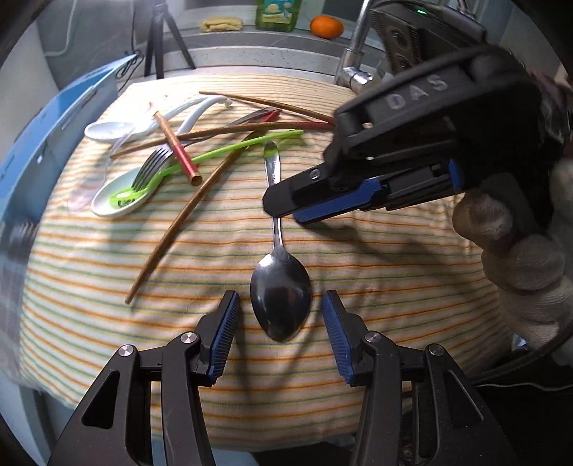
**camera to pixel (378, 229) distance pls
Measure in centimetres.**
around 15.6 cm

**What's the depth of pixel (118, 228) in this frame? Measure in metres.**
around 0.130 m

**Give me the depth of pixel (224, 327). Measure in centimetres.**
around 8.8 cm

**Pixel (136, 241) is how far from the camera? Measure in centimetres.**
around 12.7 cm

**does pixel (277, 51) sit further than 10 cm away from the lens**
yep

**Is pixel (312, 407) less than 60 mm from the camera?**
nope

